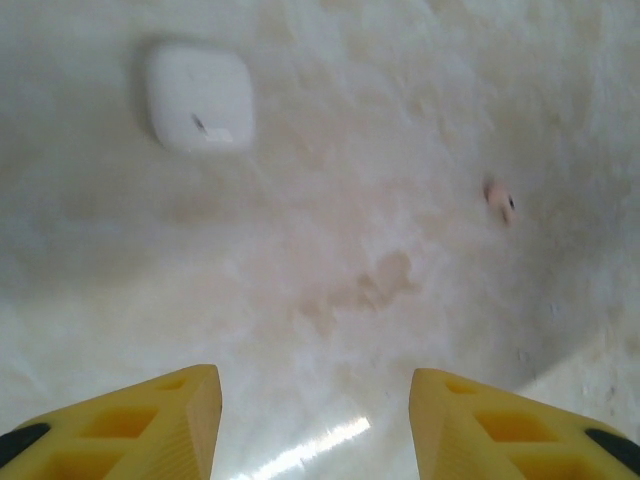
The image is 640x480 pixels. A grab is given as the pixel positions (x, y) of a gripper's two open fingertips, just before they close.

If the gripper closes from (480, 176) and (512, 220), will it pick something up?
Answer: No

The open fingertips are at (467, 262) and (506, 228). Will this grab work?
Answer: No

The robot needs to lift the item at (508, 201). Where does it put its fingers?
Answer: [[477, 216], [515, 189]]

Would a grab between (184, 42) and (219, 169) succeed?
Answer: Yes

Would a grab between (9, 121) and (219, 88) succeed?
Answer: No

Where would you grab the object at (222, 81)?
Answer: [[123, 105], [266, 106]]

